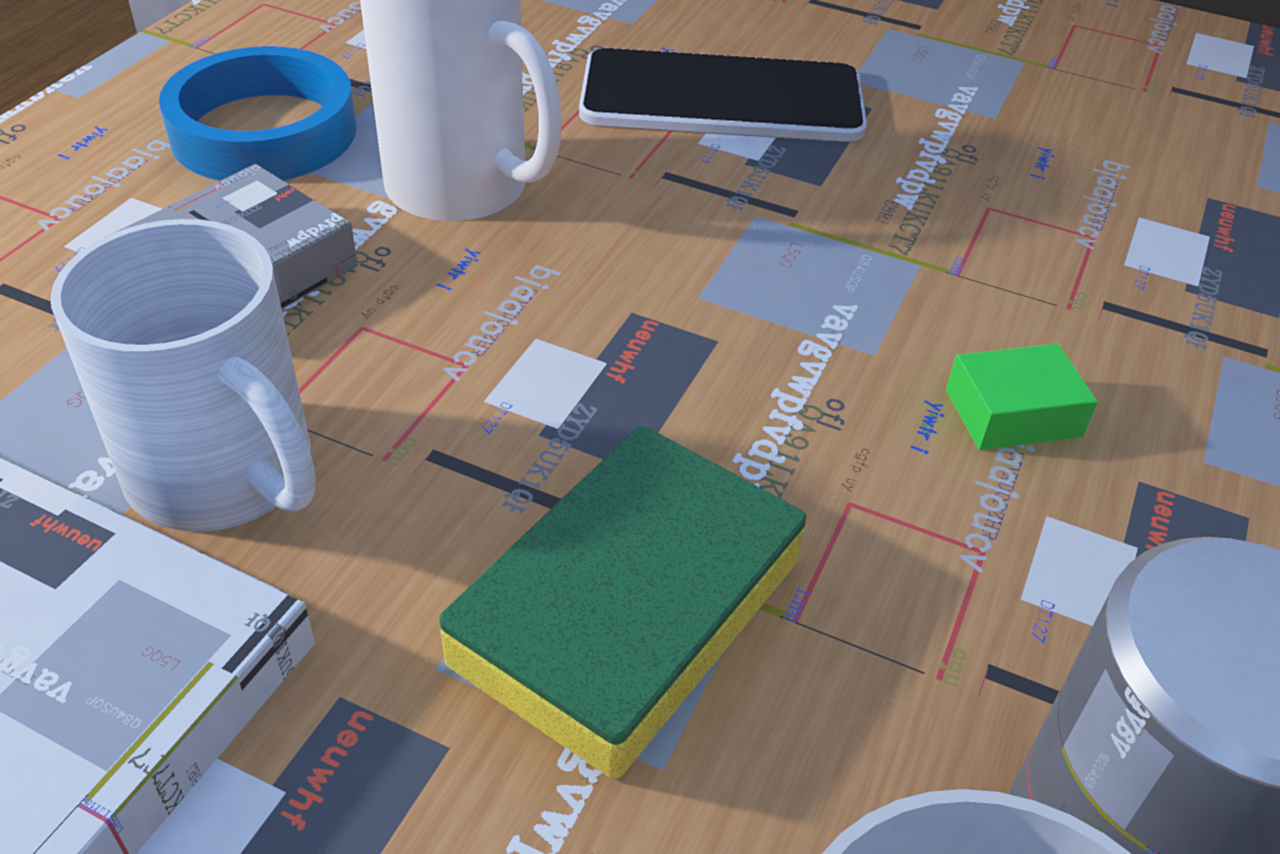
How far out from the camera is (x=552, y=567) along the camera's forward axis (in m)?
0.410

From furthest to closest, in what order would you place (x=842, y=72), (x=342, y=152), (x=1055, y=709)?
1. (x=842, y=72)
2. (x=342, y=152)
3. (x=1055, y=709)

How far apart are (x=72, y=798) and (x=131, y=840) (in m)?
0.022

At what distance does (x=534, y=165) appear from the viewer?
56.0cm

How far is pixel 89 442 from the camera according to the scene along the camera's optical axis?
479mm

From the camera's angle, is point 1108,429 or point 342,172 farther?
point 342,172

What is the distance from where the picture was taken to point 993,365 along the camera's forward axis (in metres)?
0.501

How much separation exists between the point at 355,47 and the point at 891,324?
364 mm

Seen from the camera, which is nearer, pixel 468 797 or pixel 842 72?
pixel 468 797

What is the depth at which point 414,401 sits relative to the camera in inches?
19.78

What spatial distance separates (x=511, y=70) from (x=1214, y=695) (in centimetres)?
40.2

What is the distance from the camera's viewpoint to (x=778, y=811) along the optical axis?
0.380m

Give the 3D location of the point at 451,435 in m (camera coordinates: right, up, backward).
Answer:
(-0.075, -0.003, -0.489)

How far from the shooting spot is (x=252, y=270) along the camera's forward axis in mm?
439

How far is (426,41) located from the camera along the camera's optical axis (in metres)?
0.526

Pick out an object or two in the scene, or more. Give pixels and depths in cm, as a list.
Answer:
- sponge (622,597): 40.2 cm

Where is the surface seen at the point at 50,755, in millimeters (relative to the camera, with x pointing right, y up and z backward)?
(-172, -96, -356)

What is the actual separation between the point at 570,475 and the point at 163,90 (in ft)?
1.052
